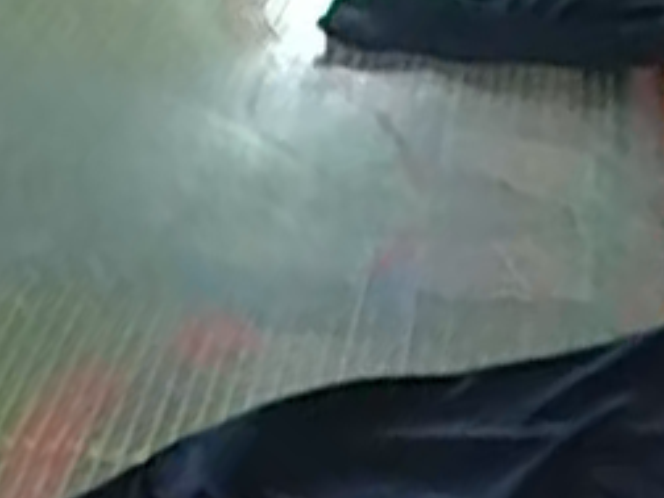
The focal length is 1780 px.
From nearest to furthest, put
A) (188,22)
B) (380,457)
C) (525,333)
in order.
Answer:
(380,457) < (525,333) < (188,22)

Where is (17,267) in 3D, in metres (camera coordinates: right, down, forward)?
(-0.163, 0.010, 0.950)

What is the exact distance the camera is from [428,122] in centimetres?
107.1

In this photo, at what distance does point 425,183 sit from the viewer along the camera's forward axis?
3.360ft

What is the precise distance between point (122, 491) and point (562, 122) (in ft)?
1.40

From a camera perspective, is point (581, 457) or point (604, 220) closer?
point (581, 457)

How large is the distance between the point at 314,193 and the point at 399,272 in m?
0.09

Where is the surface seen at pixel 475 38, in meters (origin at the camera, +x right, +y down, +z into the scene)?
(0.096, -0.141, 1.189)

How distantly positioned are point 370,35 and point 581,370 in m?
0.40

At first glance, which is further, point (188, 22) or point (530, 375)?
point (188, 22)

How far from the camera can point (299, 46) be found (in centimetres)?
117.2

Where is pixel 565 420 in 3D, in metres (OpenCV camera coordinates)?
(0.110, 0.081, 0.832)

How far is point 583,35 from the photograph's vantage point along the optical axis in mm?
1164

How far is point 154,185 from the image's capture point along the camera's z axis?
101.7 centimetres

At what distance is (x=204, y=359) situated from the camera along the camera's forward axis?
88.7 centimetres

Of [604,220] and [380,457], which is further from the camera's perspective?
[604,220]

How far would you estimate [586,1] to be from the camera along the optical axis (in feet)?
3.97

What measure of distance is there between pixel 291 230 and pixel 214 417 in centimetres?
16.9

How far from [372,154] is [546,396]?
24.9 centimetres

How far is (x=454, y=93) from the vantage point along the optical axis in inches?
43.79

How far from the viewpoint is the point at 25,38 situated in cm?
115.4

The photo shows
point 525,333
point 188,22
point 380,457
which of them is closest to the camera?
point 380,457

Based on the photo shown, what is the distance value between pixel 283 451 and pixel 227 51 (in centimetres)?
42.6
